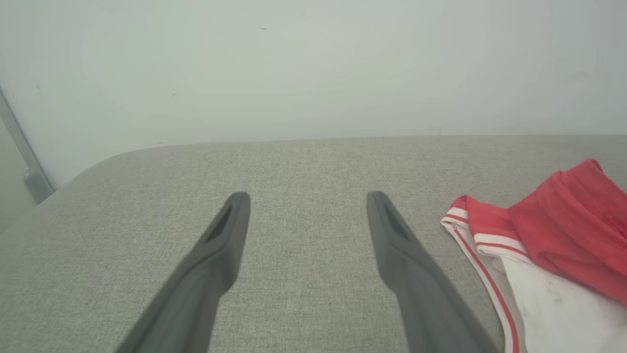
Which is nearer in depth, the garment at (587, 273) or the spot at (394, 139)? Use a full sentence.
Of the garment at (587, 273) and the spot at (394, 139), the one in front from the camera's view is the garment at (587, 273).
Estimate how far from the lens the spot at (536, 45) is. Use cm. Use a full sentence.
The camera sees the spot at (536, 45) at a depth of 56.9 centimeters.
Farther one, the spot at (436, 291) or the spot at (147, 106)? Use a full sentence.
Of the spot at (436, 291) and the spot at (147, 106), the one sitting further away is the spot at (147, 106).
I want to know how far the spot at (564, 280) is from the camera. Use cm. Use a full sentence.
The z-distance from the camera to the spot at (564, 280) is 20.4 centimeters.
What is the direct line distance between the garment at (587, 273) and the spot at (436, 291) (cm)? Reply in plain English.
Straight-line distance, the garment at (587, 273) to the spot at (436, 291): 20.7 centimeters.
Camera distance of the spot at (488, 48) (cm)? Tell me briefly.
The spot at (488, 48) is at a depth of 57.8 centimeters.
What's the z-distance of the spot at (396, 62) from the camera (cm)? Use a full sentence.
Along the camera's viewing axis, the spot at (396, 62) is 59.8 centimeters out.
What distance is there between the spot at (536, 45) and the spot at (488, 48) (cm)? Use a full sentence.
Between the spot at (536, 45) and the spot at (488, 48), the distance is 9.8 centimeters.
